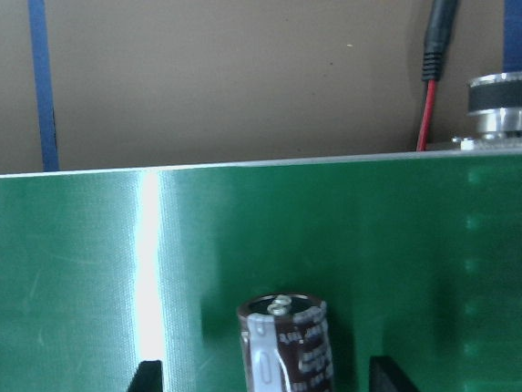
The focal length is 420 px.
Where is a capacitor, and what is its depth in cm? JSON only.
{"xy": [283, 327], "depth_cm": 13.2}
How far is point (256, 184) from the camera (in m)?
0.160
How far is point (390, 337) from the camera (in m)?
0.158
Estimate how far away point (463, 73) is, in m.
0.198
